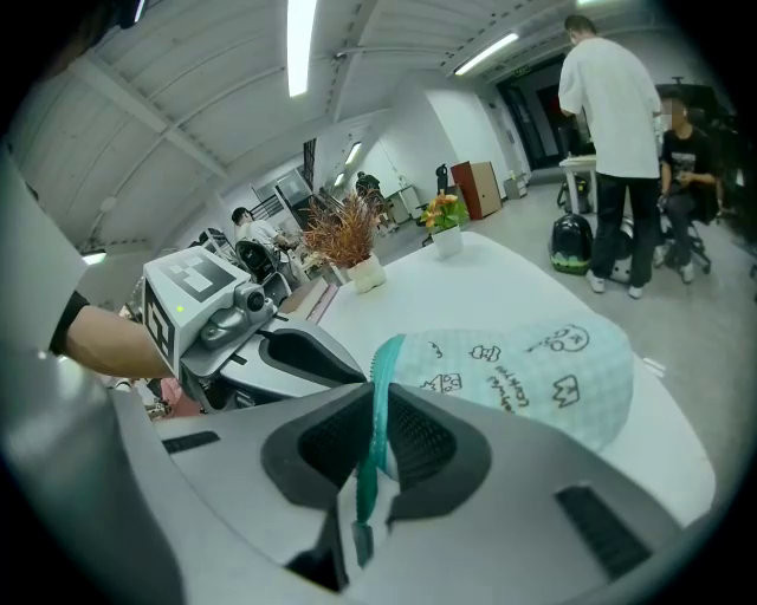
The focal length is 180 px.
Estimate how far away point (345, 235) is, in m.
0.397
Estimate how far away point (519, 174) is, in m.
2.773
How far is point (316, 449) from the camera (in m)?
0.061
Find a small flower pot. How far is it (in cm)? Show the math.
Location: (367, 274)
Endpoints: (354, 282), (381, 266)
Span in the image = sqrt((381 - 354)**2 + (282 - 266)**2) = 31 px
True span ~ 8.5 cm
Distance from the camera = focal length * true span / span in the image = 180 * 8.5 / 31 = 49.4 cm
